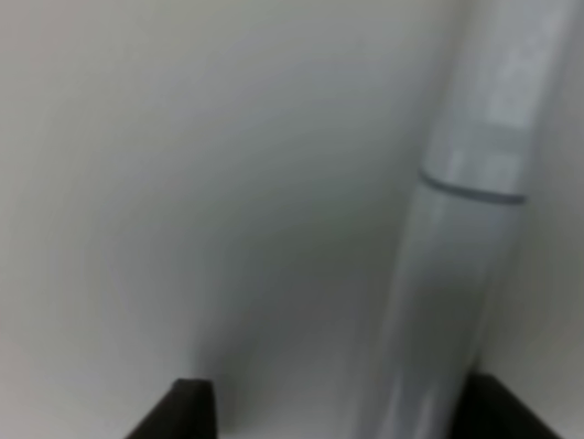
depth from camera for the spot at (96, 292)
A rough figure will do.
In camera coordinates, the spot at (96, 292) has a depth of 11 cm.
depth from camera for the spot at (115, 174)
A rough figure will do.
In camera coordinates, the spot at (115, 174) has a depth of 11 cm.
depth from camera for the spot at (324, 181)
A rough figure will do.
In camera coordinates, the spot at (324, 181) has a depth of 11 cm.
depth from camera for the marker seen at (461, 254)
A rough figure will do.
In camera coordinates, the marker seen at (461, 254) has a depth of 10 cm.
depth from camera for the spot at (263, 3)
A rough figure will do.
In camera coordinates, the spot at (263, 3) has a depth of 10 cm.
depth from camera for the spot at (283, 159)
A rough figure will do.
In camera coordinates, the spot at (283, 159) has a depth of 10 cm.
